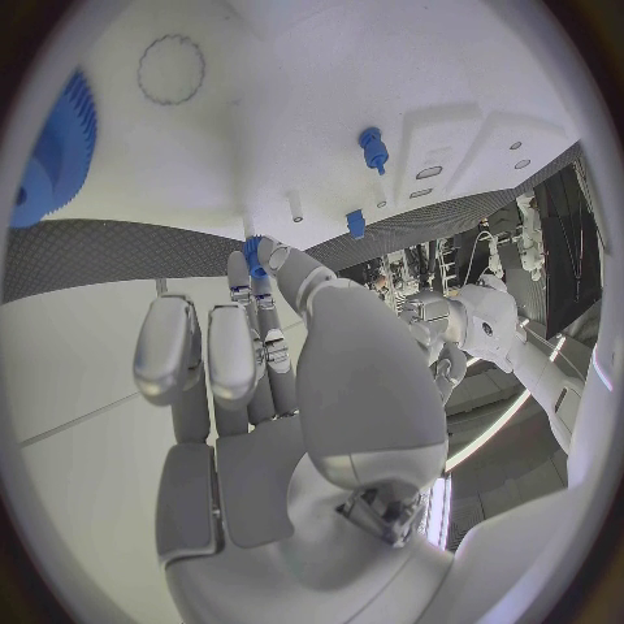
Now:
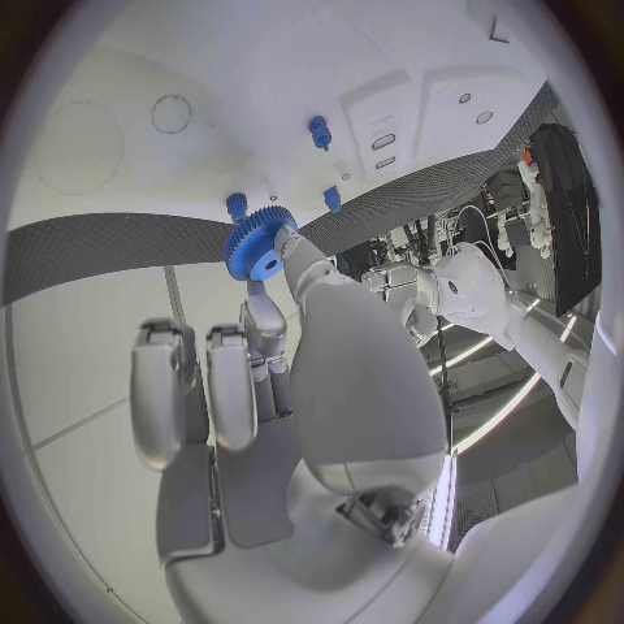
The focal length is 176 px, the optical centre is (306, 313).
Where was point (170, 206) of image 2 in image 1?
[163, 214]
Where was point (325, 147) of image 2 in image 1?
[380, 169]
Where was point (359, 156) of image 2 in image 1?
[399, 183]
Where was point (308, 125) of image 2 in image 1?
[360, 136]
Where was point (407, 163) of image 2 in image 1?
[439, 195]
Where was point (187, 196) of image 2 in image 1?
[187, 204]
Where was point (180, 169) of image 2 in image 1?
[179, 165]
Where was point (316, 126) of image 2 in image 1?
[370, 140]
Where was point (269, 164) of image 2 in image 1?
[300, 176]
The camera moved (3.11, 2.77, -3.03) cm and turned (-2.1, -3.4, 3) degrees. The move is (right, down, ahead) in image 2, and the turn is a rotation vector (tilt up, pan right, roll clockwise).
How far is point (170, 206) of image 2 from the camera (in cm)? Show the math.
In image 1: (163, 214)
Lens distortion: too large to triangulate
Estimated depth ≈ 12.7 cm
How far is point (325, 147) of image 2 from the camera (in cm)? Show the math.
In image 1: (380, 169)
Lens distortion: too large to triangulate
Estimated depth ≈ 11.0 cm
